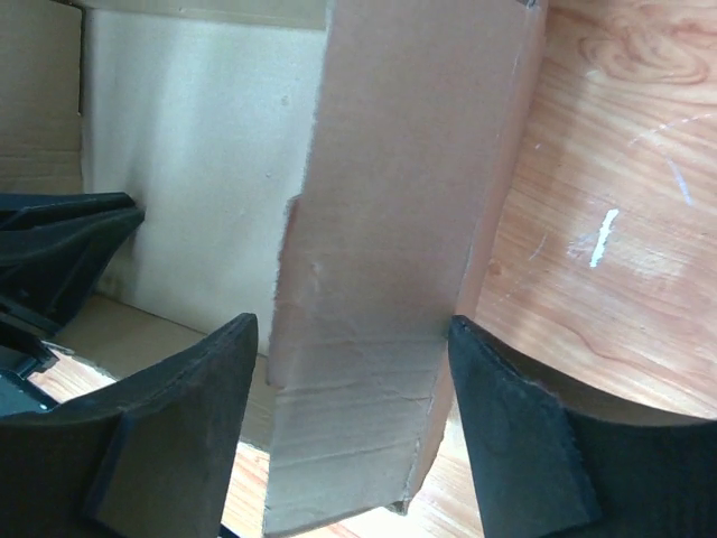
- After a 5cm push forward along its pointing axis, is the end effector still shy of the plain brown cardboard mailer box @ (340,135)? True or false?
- false
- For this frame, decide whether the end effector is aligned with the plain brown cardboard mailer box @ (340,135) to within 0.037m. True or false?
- false
